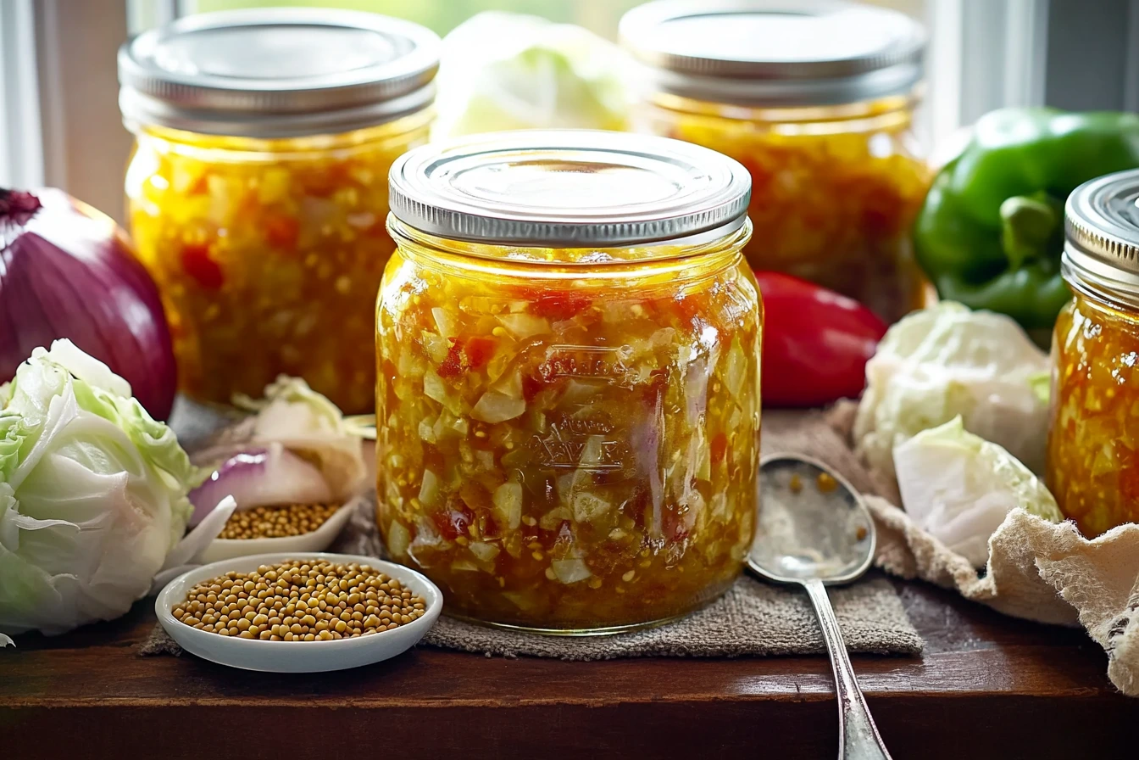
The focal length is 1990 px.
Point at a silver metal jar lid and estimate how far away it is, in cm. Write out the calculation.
Pixel: (567, 188)
Edges: (393, 188), (748, 192)
Size in pixels = √((748 - 393)² + (192 - 188)²) = 355 px
Physical size ≈ 8.6 cm
Depth = focal length × physical size / size in pixels = 1990 × 8.6 / 355 = 48.2 cm
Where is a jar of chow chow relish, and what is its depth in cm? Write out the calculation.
Pixel: (567, 376)
Edges: (563, 133), (575, 633)
Size in pixels = √((575 - 563)² + (633 - 133)²) = 500 px
Physical size ≈ 11.8 cm
Depth = focal length × physical size / size in pixels = 1990 × 11.8 / 500 = 47.0 cm
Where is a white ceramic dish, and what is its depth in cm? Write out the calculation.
Pixel: (295, 650)
Edges: (161, 623), (434, 623)
Size in pixels = 434 - 161 = 273 px
Physical size ≈ 6.4 cm
Depth = focal length × physical size / size in pixels = 1990 × 6.4 / 273 = 46.7 cm
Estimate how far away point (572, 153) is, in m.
0.51
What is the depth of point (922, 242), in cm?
62.4
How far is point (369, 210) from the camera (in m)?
0.57
